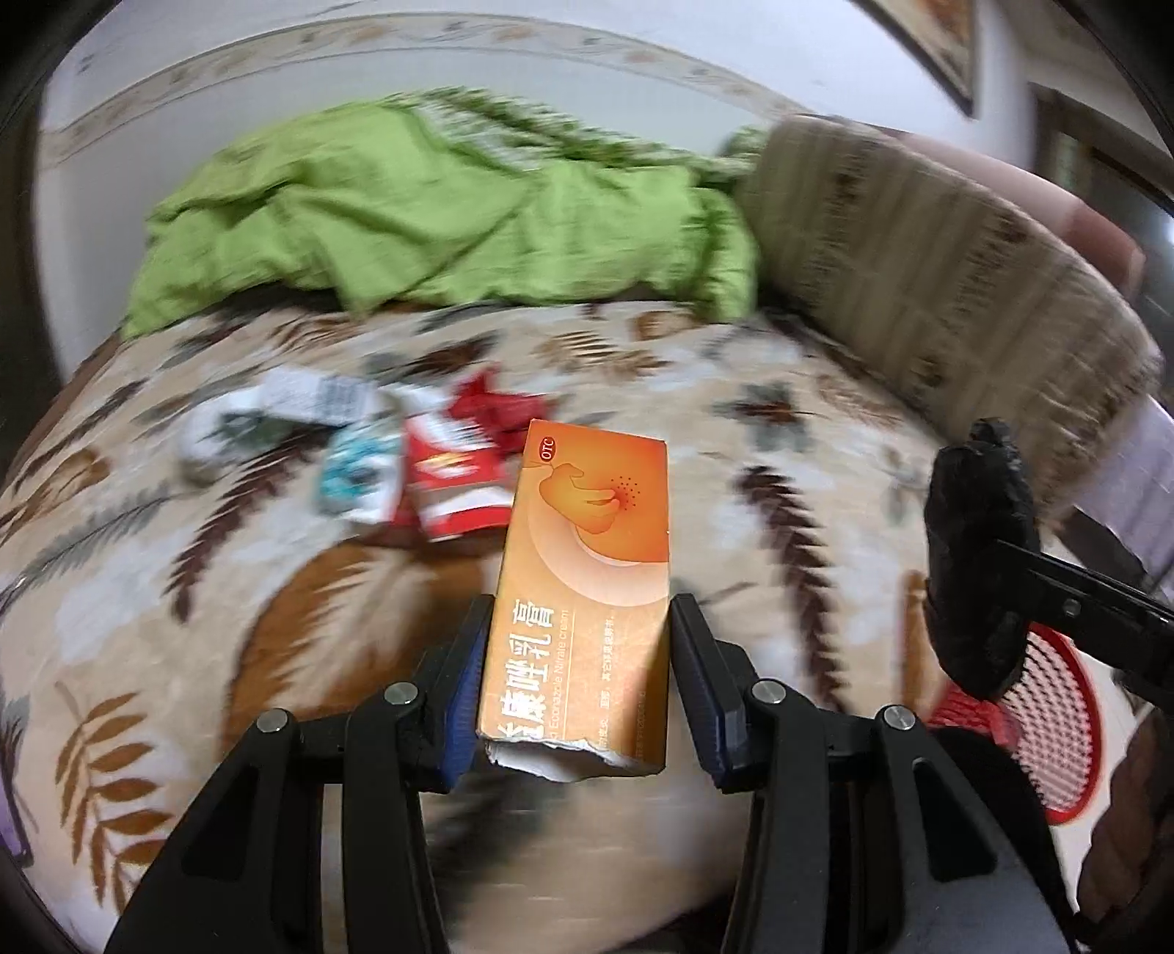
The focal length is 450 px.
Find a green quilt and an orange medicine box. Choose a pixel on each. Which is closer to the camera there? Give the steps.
Green quilt: pixel (441, 213), depth ≈ 50.8 cm
Orange medicine box: pixel (584, 580), depth ≈ 11.2 cm
Comparison: 11.2 < 50.8
Closer to the camera: orange medicine box
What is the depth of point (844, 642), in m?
0.233
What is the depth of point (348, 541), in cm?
24.5
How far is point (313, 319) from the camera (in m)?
0.479
